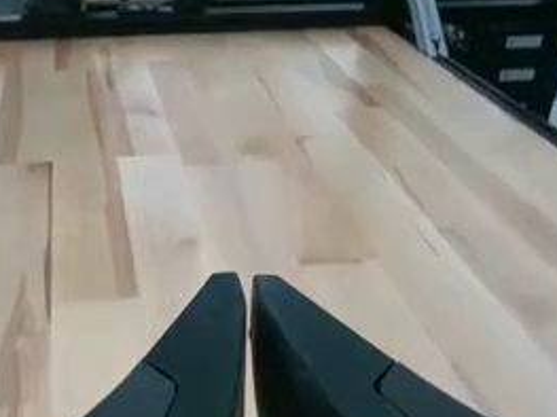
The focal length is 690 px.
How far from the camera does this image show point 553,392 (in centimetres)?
32.7

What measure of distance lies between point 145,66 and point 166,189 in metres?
0.247

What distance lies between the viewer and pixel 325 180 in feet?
1.643

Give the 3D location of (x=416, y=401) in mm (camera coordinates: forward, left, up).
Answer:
(68, -13, -18)

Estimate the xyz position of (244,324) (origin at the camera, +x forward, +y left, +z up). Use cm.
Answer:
(8.7, 0.5, -1.5)

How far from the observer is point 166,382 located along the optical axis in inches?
2.71

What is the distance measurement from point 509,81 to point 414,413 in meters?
0.954

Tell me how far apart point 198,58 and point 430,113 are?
242mm

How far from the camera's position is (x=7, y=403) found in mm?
298

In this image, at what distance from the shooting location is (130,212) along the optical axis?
1.447 ft

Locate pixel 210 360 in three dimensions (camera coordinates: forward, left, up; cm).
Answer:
(7.4, 0.8, -1.6)

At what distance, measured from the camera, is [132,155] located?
51.3cm

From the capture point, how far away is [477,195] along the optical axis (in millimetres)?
495

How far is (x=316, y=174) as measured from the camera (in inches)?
20.04

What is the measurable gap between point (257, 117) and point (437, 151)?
0.148 m

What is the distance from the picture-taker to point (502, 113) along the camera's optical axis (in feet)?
2.023
